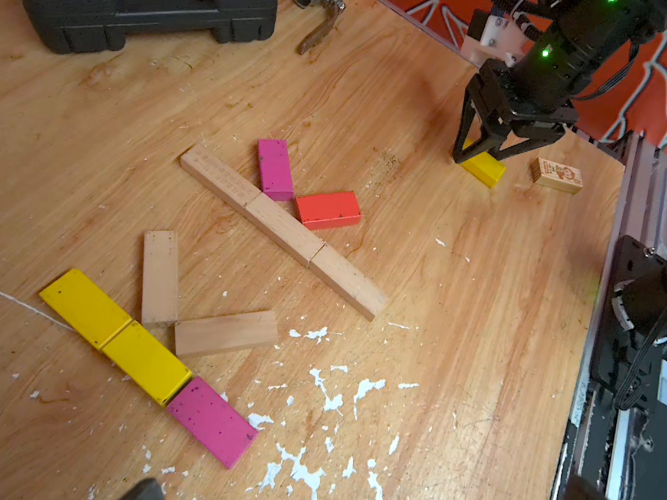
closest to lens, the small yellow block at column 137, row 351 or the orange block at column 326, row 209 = small yellow block
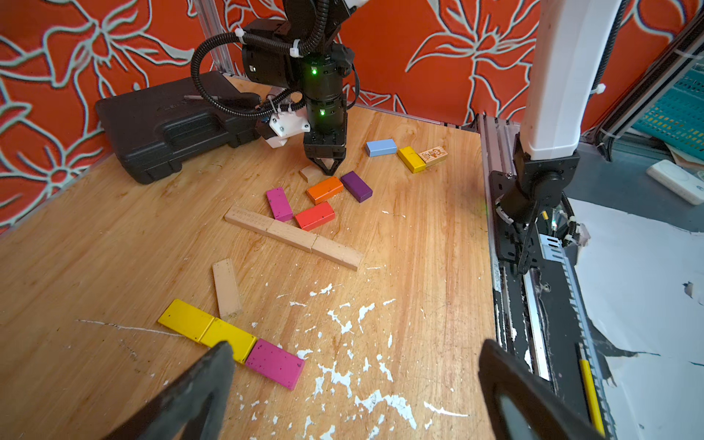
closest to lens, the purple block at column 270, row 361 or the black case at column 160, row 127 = purple block
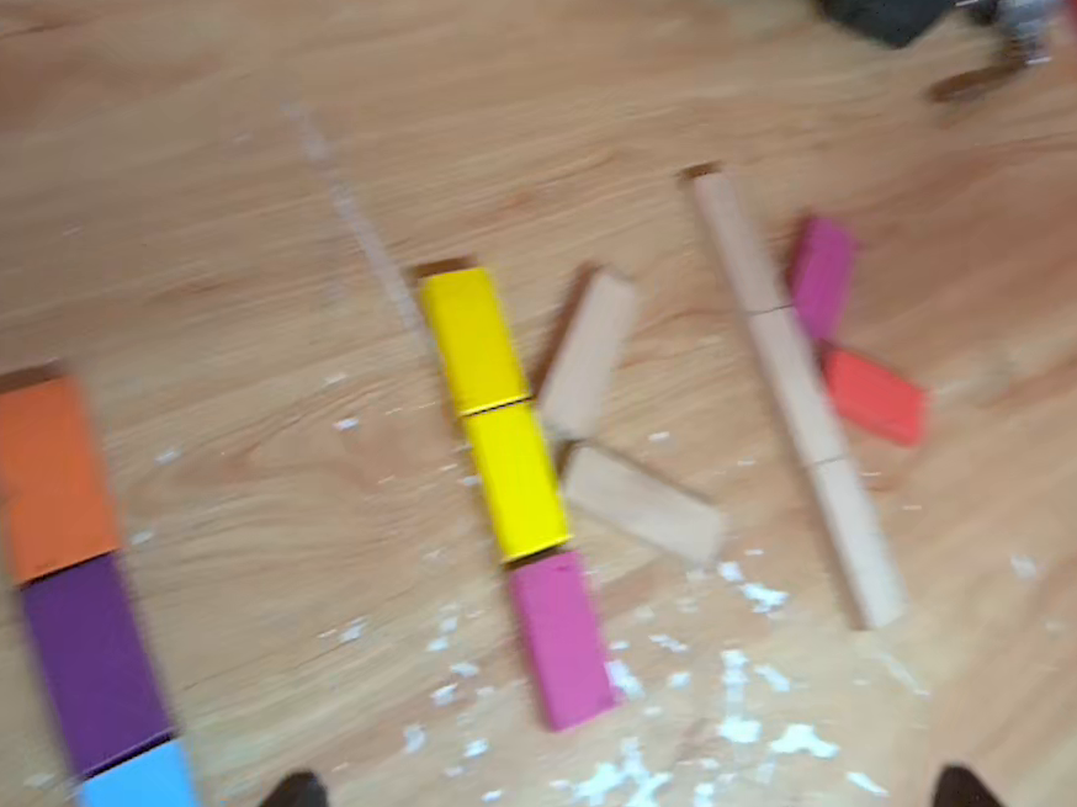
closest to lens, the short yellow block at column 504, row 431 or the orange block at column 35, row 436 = orange block
